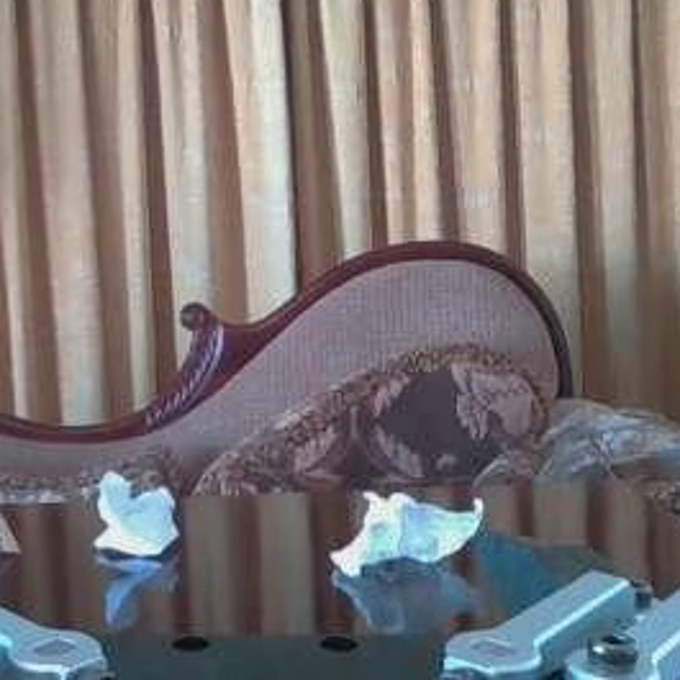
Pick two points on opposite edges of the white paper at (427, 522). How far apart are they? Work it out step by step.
True span ~ 9.7 cm
Endpoints: (358, 535), (480, 513)
Apparent span = sqrt((480 - 358)**2 + (535 - 513)**2) = 124 px
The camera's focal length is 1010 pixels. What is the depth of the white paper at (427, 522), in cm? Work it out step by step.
Distance from the camera = focal length * true span / apparent span = 1010 * 9.7 / 124 = 79.0 cm
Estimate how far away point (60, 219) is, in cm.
281.5
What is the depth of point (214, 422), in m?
2.22
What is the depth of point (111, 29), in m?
2.79
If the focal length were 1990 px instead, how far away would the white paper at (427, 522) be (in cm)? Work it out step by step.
Distance from the camera = focal length * true span / apparent span = 1990 * 9.7 / 124 = 155.7 cm
